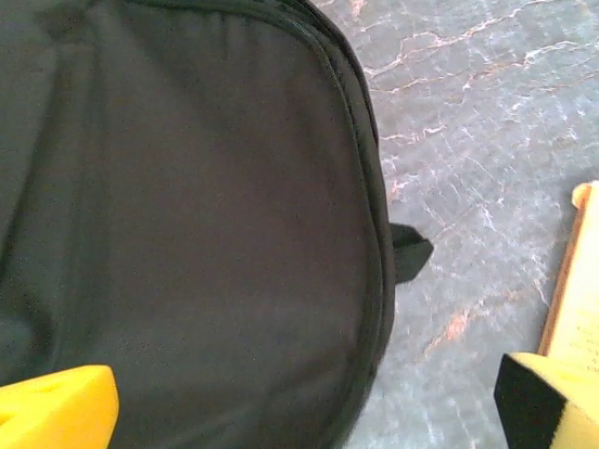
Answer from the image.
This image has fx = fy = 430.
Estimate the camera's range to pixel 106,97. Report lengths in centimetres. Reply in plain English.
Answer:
The range from the camera to pixel 106,97 is 24.1 cm.
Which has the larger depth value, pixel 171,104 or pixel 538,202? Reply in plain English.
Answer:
Given pixel 171,104 and pixel 538,202, the farther one from the lens is pixel 538,202.
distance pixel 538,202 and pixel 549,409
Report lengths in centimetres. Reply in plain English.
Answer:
The 3D distance between pixel 538,202 and pixel 549,409 comes to 25.7 cm.
